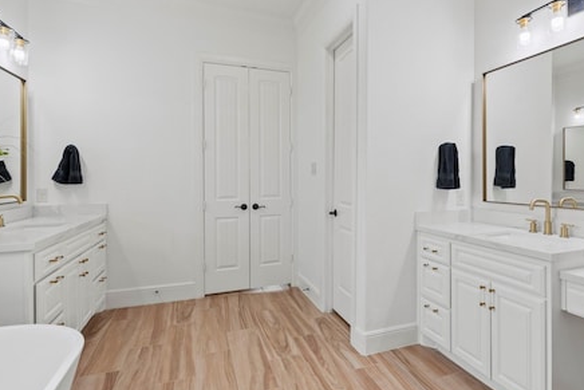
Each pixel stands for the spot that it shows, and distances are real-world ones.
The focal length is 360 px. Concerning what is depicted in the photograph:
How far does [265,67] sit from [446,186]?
7.78 ft

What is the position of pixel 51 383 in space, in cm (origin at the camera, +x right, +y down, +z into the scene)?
(-74, 59, 131)

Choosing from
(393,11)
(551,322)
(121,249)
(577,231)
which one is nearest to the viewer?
(551,322)

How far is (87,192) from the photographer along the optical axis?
3612 mm

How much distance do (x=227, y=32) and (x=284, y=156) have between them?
1.39 m

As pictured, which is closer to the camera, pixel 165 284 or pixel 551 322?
pixel 551 322

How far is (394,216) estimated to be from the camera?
2549 millimetres

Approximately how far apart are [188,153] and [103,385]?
2.07 metres

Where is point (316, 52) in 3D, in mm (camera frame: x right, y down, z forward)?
(251, -1344, 3372)

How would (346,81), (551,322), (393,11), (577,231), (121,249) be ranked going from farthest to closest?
(121,249) → (346,81) → (393,11) → (577,231) → (551,322)

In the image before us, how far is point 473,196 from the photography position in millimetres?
2720

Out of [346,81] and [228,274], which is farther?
[228,274]

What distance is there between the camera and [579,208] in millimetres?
1926

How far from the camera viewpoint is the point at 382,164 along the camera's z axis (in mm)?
2496

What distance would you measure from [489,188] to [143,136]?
3132 millimetres

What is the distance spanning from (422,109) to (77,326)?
2.89 metres

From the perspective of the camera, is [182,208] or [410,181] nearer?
[410,181]

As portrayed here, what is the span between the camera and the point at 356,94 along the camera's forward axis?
2.57 metres

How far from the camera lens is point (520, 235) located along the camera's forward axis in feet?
7.05

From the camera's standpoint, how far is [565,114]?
6.44ft

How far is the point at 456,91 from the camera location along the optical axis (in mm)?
2635

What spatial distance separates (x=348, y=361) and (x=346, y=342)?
27cm

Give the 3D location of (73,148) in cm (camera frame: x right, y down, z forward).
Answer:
(-186, -42, 347)
